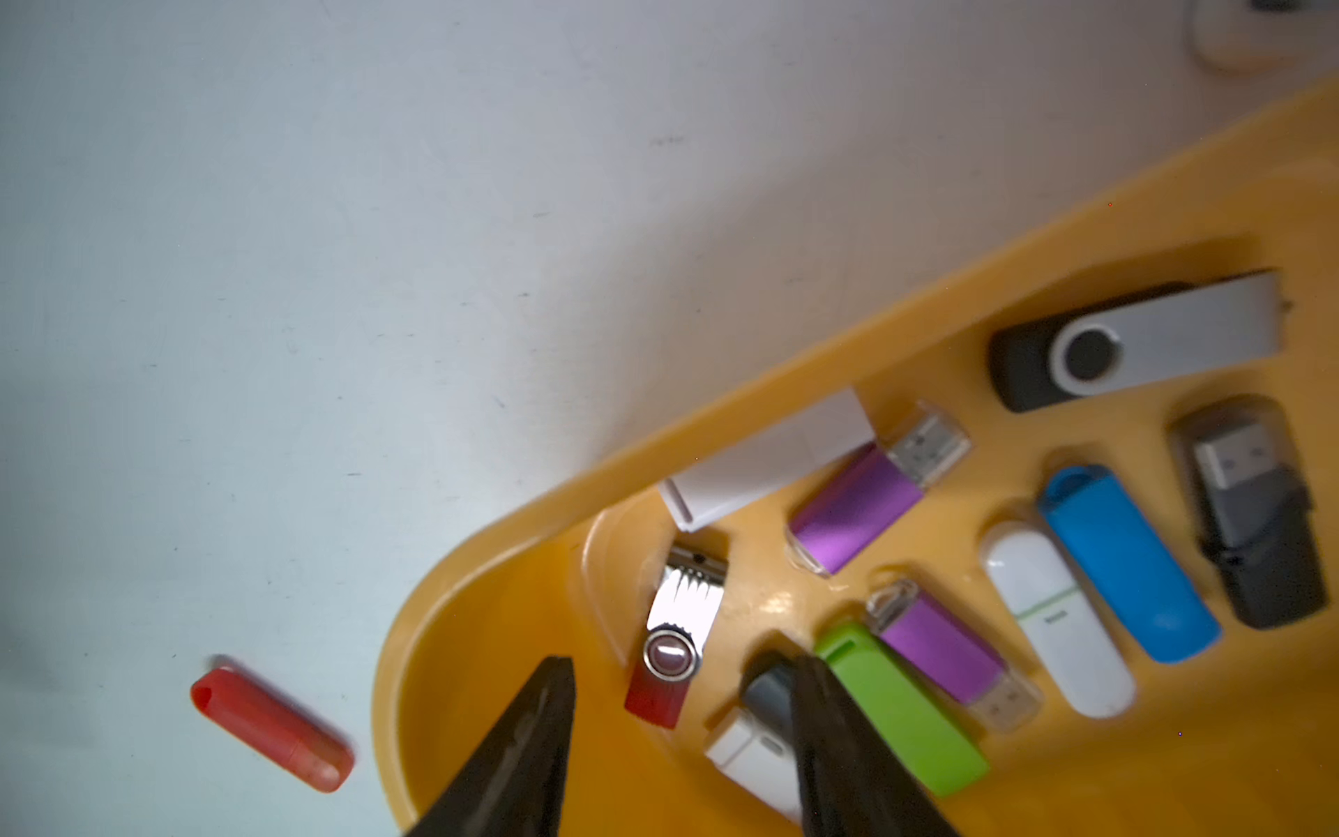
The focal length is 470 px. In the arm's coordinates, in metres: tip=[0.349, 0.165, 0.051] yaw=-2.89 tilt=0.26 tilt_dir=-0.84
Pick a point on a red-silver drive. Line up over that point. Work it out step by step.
Red-silver drive: pixel (678, 639)
Going straight down, the gripper lands at: (686, 582)
Offset right in the picture ≈ -0.002 m
Offset up in the picture ≈ -0.017 m
Picture right, in the arm's axes = (cos(yaw), sin(yaw)) = (cos(-2.89), sin(-2.89)) = (-0.969, -0.249)
Picture up, in the arm's axes = (-sin(yaw), cos(yaw)) = (0.249, -0.969)
Move = offset right * picture right + offset up * picture up = -0.002 * (-0.969, -0.249) + (-0.017) * (0.249, -0.969) = (-0.002, 0.017) m
Goal = tip + move = (0.349, 0.165) + (-0.002, 0.017) = (0.347, 0.182) m
Length of the move = sqrt((-0.002)^2 + 0.017^2) = 0.017 m
Lined up before moving (within 0.02 m)? 0.017 < 0.02, so yes
